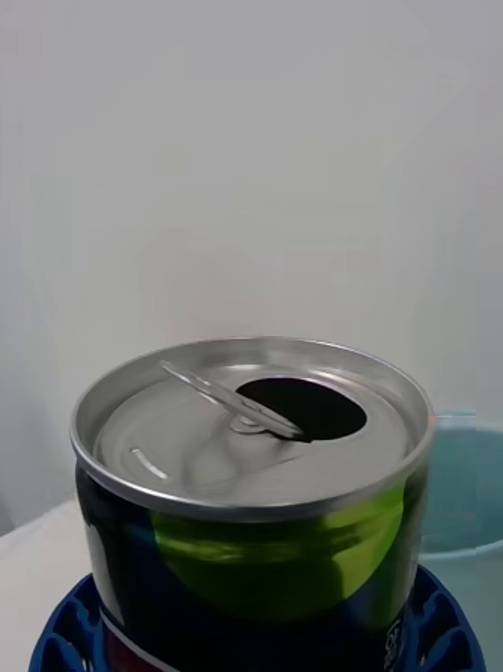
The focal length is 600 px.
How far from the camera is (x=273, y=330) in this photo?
0.55m

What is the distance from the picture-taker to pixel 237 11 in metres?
0.47

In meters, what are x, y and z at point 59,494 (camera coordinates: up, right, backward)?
(-0.293, -0.354, -1.075)

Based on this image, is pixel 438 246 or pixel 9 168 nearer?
pixel 438 246

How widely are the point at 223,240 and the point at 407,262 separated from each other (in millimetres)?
196

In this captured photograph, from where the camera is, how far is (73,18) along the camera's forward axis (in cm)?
62.7

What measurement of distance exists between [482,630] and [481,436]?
0.14 m

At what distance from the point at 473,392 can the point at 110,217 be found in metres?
0.45

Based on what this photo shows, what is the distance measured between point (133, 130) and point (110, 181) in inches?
2.96

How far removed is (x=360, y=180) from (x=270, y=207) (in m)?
0.10

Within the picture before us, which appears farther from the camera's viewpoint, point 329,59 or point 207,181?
point 207,181

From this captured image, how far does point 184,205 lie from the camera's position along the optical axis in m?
0.59

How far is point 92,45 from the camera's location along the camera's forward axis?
2.023 ft

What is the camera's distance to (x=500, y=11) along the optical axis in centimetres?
34.1

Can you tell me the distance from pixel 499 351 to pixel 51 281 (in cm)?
63.9

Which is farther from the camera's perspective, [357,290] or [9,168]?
[9,168]

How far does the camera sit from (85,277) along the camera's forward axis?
2.541 feet

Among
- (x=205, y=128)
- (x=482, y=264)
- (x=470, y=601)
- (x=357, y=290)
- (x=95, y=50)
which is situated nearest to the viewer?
(x=470, y=601)

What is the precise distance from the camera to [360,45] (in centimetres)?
40.9

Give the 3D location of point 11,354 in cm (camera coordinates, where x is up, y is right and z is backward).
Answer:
(-3.4, -42.3, -104.1)

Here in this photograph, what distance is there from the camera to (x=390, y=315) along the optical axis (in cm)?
45.1

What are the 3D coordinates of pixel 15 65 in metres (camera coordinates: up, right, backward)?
(0.329, -0.287, -0.736)

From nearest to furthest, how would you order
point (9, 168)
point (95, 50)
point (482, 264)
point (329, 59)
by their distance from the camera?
point (482, 264) → point (329, 59) → point (95, 50) → point (9, 168)
